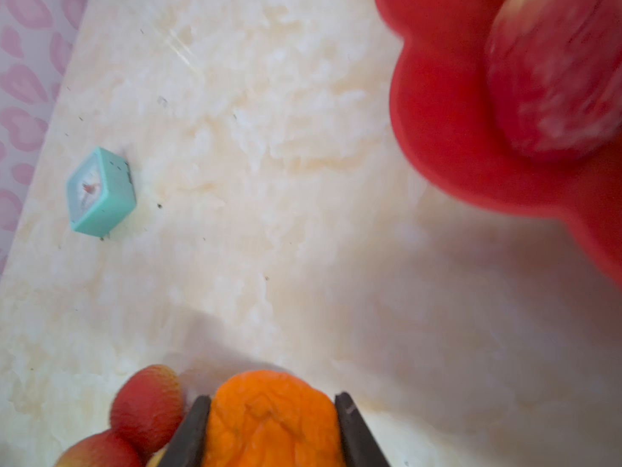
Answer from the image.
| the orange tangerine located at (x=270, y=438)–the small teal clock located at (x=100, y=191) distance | 26 centimetres. |
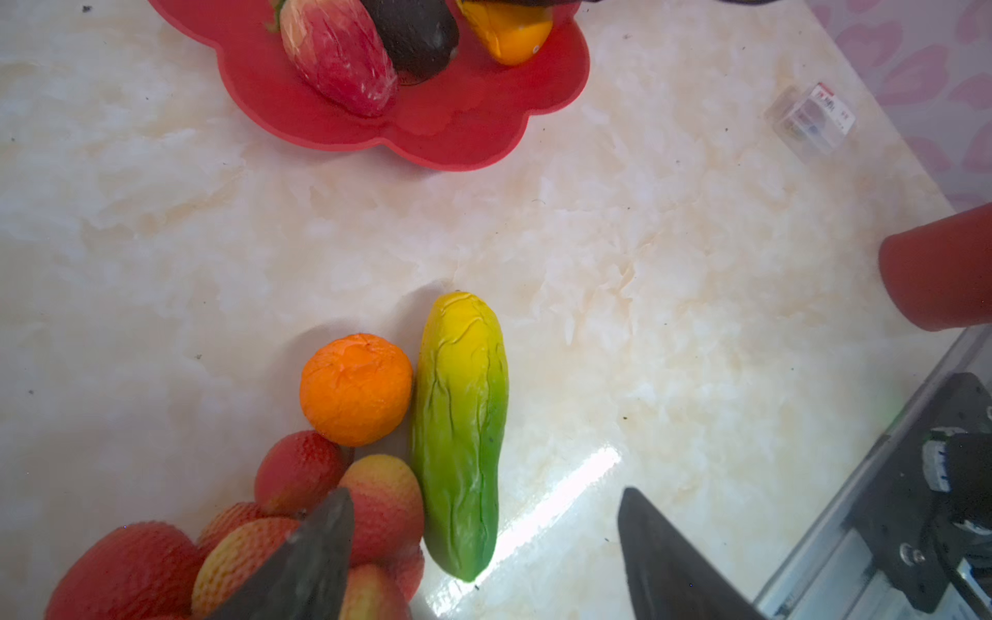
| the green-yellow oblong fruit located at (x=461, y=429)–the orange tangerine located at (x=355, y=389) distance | 5 centimetres. |
